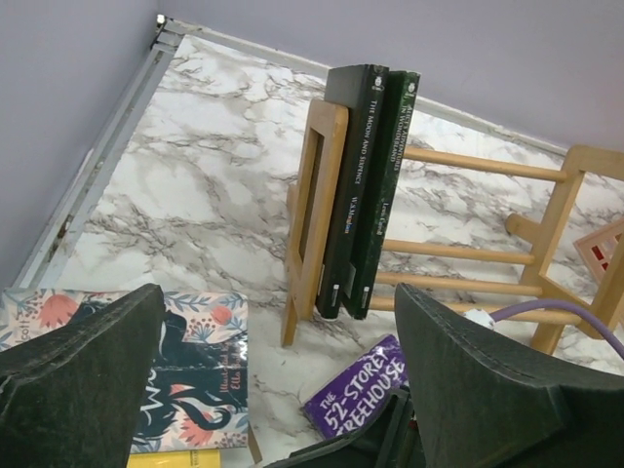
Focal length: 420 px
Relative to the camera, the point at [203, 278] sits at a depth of 507 mm.
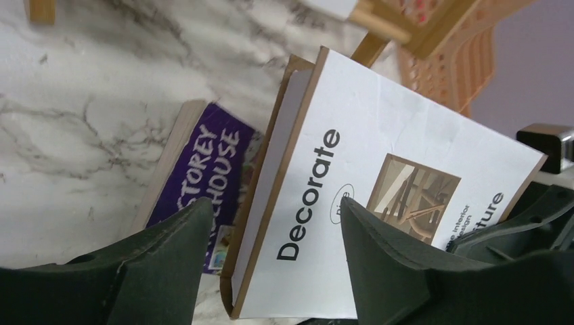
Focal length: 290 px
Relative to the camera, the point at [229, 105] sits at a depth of 281 mm.
